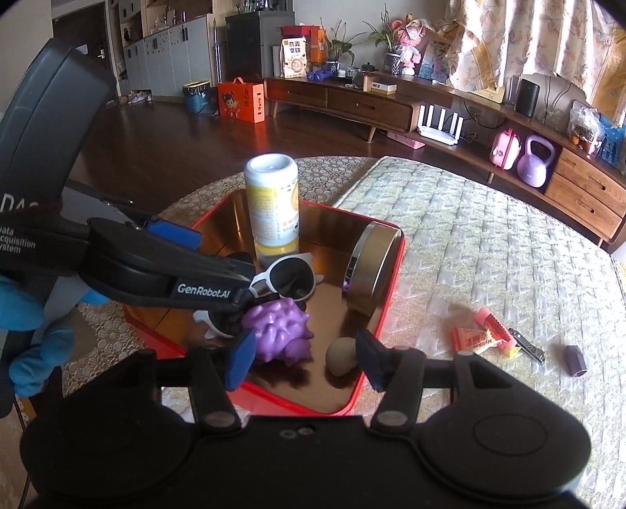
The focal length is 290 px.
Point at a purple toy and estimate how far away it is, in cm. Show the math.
Pixel: (279, 325)
Edges: (269, 301), (288, 365)
Apparent size = √((288 − 269)² + (365 − 301)²) = 67 px
True size ≈ 4.7 cm
Depth = focal length × true size / apparent size = 290 × 4.7 / 67 = 20.3 cm
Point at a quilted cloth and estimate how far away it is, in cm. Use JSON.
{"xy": [479, 248], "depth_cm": 32.7}
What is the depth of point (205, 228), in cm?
27.0
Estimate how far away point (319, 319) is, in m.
0.257
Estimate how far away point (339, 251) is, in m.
0.304
